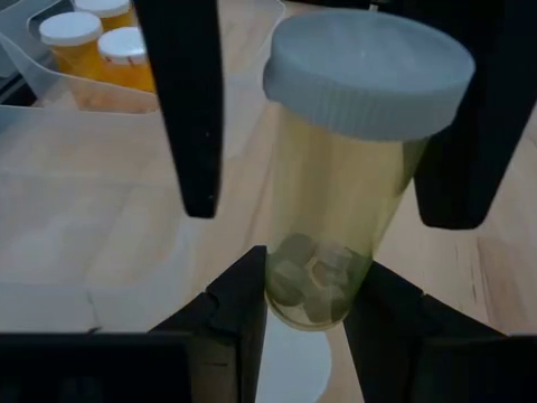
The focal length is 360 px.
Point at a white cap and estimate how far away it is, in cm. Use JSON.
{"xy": [369, 73], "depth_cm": 4.1}
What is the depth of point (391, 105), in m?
0.041
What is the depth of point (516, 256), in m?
0.256
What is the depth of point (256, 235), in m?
0.252
